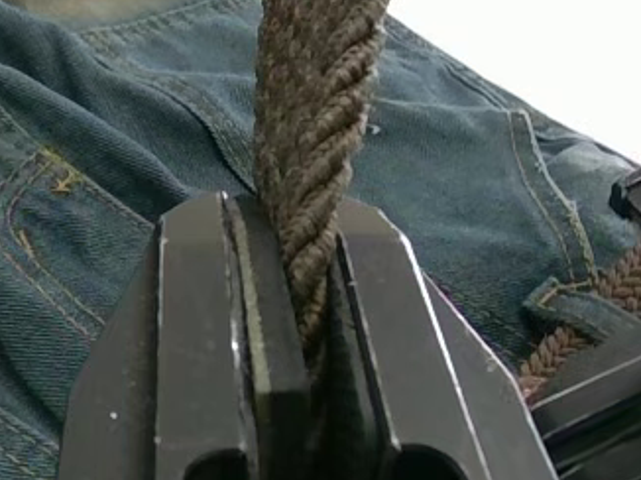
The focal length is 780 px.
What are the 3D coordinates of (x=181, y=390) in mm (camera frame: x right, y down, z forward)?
(-11, 12, 60)

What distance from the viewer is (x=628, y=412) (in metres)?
0.169

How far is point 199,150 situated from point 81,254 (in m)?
0.074

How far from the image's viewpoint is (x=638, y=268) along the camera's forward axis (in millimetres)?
239

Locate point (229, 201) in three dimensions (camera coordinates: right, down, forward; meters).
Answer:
(-0.010, -0.004, 0.084)

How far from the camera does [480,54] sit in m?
0.436

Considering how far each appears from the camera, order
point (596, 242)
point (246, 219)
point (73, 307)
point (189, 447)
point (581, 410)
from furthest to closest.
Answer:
point (596, 242), point (73, 307), point (581, 410), point (246, 219), point (189, 447)

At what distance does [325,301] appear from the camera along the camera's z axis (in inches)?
2.81

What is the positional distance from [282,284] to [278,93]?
2.7cm

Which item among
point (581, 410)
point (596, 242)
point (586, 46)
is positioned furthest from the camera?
point (586, 46)

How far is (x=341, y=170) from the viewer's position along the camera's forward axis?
2.94 inches

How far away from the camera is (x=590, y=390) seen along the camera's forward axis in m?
0.171

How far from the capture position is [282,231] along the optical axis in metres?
0.076

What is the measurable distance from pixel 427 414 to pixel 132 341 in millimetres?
24

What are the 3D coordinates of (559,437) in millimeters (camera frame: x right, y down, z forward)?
(48, 41, 170)

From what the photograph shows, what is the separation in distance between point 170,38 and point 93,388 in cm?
29.5

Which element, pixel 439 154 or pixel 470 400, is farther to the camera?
pixel 439 154

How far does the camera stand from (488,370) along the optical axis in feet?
0.219

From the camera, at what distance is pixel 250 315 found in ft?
0.223

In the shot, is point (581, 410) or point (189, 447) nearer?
point (189, 447)

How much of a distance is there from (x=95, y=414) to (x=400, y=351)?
0.081 feet

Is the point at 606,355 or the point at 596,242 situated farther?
the point at 596,242
